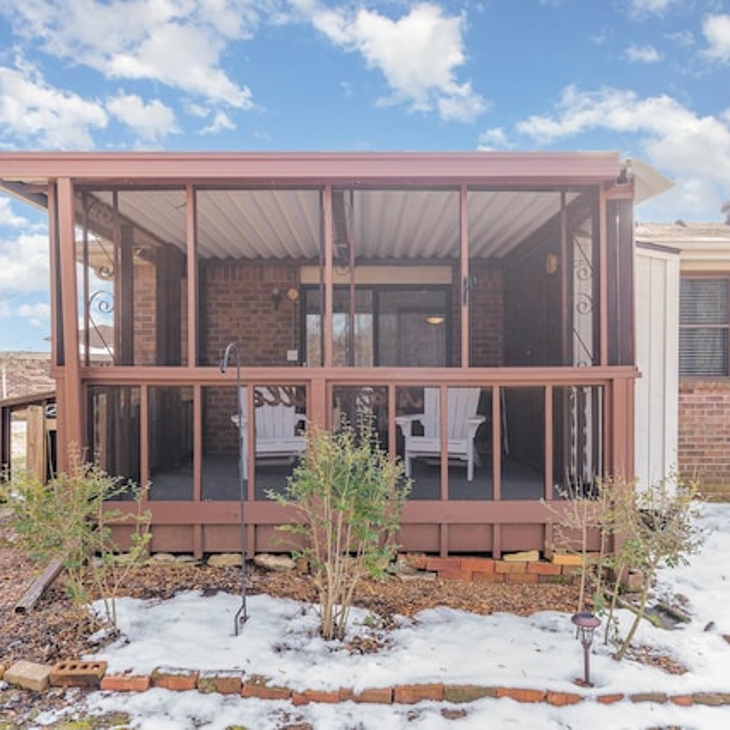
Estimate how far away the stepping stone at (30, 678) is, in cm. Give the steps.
Edges: (4, 673), (49, 683)
True size ≈ 21.2 cm
Size in the image = √((49 - 4)² + (683 - 673)²) = 46 px
Focal length ≈ 530 px
Distance from the camera = focal length · true size / size in the image = 530 · 21.2 / 46 = 244.3 cm
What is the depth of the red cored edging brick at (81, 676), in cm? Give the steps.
Edges: (49, 673), (105, 675)
True size ≈ 25.4 cm
Size in the image = √((105 - 49)² + (675 - 673)²) = 56 px
Distance from the camera = focal length · true size / size in the image = 530 · 25.4 / 56 = 240.4 cm
